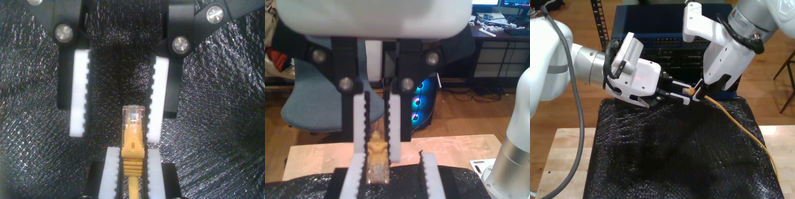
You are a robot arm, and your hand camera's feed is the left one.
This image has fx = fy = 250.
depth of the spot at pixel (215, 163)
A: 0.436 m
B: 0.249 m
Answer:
A
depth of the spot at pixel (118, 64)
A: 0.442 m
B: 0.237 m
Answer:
A
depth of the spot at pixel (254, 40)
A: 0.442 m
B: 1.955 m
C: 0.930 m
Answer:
A
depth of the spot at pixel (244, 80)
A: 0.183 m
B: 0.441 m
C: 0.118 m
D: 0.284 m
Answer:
B
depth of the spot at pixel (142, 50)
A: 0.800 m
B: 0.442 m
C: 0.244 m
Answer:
B
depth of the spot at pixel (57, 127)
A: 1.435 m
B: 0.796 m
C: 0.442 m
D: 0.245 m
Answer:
C
